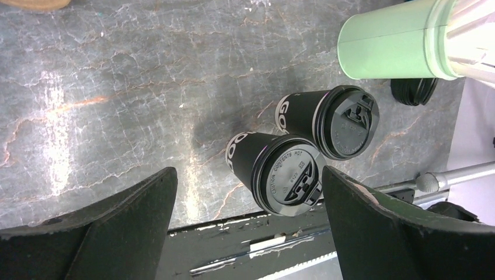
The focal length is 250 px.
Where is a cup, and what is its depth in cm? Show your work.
Location: (275, 163)
Edge pixels: (271, 213), (276, 135)
Size in the image = sqrt((276 - 271)^2 + (213 - 135)^2) = 78 px
Actual size ≈ 8.0 cm
Distance = focal length * actual size / size in the image = 250 * 8.0 / 78 = 25.6 cm
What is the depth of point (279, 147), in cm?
24.9
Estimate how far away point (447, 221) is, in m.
0.069
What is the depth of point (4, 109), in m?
0.228
